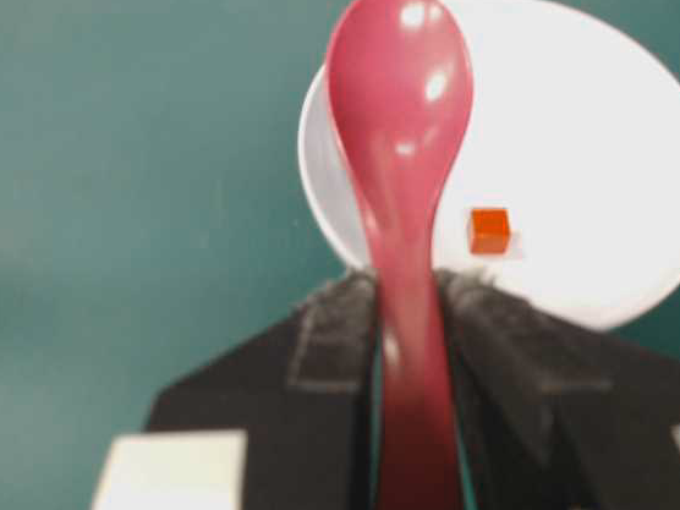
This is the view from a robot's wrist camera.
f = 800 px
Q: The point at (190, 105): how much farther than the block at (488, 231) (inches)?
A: 2.3 inches
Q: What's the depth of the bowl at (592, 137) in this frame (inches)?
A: 13.4 inches
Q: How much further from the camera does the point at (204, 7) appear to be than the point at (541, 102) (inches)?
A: 2.6 inches
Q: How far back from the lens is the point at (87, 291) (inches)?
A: 12.9 inches
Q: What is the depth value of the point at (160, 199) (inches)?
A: 13.9 inches
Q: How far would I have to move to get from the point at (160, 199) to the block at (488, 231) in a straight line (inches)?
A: 5.7 inches
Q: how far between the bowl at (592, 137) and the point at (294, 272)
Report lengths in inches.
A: 5.5 inches
